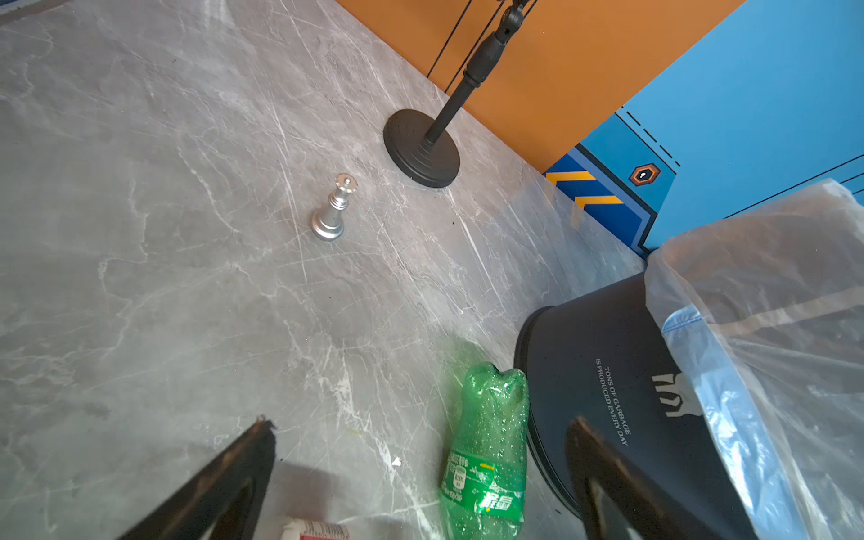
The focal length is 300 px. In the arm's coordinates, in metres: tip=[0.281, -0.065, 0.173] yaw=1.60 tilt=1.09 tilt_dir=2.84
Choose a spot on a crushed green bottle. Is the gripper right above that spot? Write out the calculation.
Crushed green bottle: at (486, 444)
Going straight down, the gripper lands at: (298, 449)
Offset right in the picture ≈ 0.126 m
Offset up in the picture ≈ 0.001 m
Picture right, in the arm's axes = (cos(yaw), sin(yaw)) = (cos(1.60), sin(1.60)) = (-0.029, 1.000)
Picture up, in the arm's axes = (-sin(yaw), cos(yaw)) = (-1.000, -0.029)
Move = offset right × picture right + offset up × picture up = 0.126 × (-0.029, 1.000) + 0.001 × (-1.000, -0.029) = (-0.005, 0.126) m
New position = tip + move = (0.281, -0.065) + (-0.005, 0.126) = (0.276, 0.061) m
Length of the move = √((-0.005)² + 0.126²) = 0.126 m
Lined up (within 0.02 m)? 0.126 ≥ 0.02, so no
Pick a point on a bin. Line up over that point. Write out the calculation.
Bin: at (608, 356)
Going straight down, the gripper lands at: (298, 449)
Offset right in the picture ≈ 0.223 m
Offset up in the picture ≈ 0.063 m
Picture right, in the arm's axes = (cos(yaw), sin(yaw)) = (cos(1.60), sin(1.60)) = (-0.029, 1.000)
Picture up, in the arm's axes = (-sin(yaw), cos(yaw)) = (-1.000, -0.029)
Move = offset right × picture right + offset up × picture up = 0.223 × (-0.029, 1.000) + 0.063 × (-1.000, -0.029) = (-0.069, 0.221) m
New position = tip + move = (0.281, -0.065) + (-0.069, 0.221) = (0.212, 0.156) m
Length of the move = √((-0.069)² + 0.221²) = 0.232 m
Lined up to begin with (within 0.02 m)? 0.232 ≥ 0.02, so no
